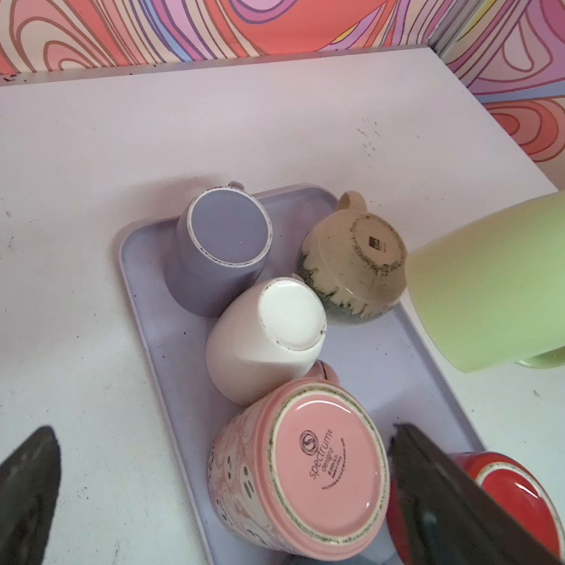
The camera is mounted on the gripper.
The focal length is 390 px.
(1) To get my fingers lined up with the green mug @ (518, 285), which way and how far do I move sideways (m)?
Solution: Just about 0.163 m to the right.
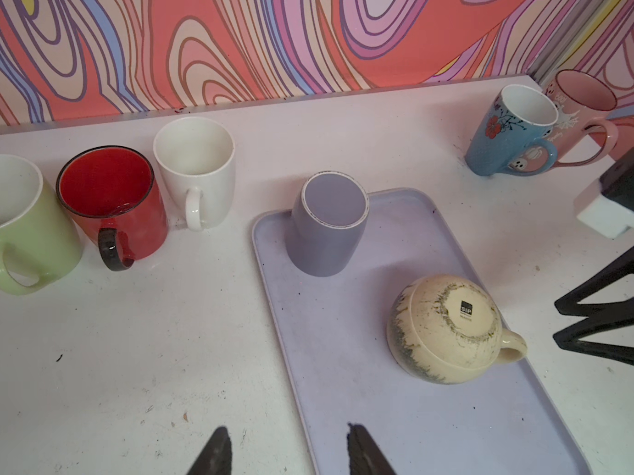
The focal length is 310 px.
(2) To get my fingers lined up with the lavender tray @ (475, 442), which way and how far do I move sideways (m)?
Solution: Just about 0.193 m to the right.
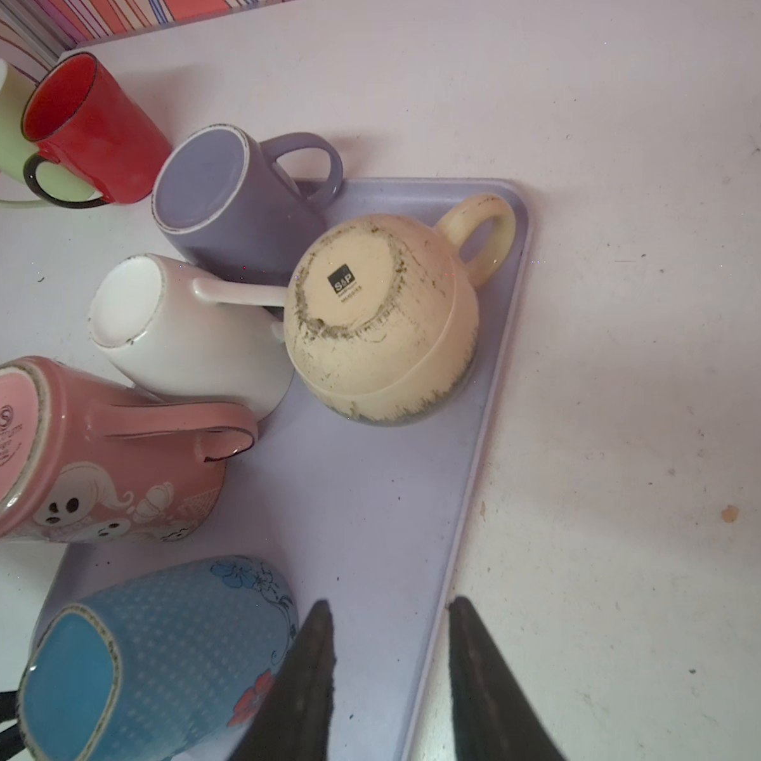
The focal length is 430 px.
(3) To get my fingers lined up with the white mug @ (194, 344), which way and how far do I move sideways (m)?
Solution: Just about 0.098 m to the left.
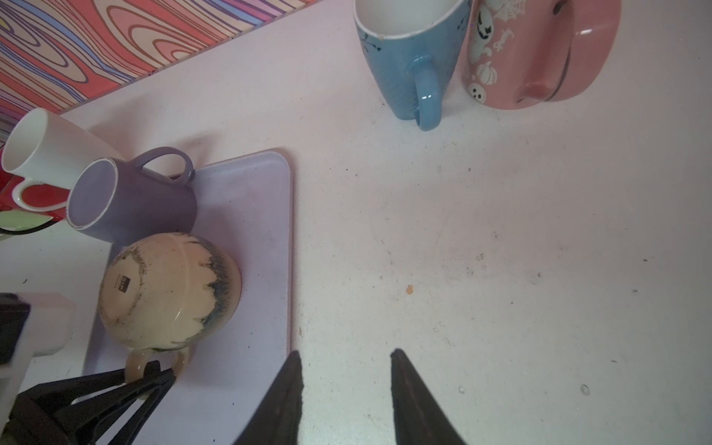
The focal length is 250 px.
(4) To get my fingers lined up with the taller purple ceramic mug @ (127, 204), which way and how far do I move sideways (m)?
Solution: Just about 0.210 m to the left.
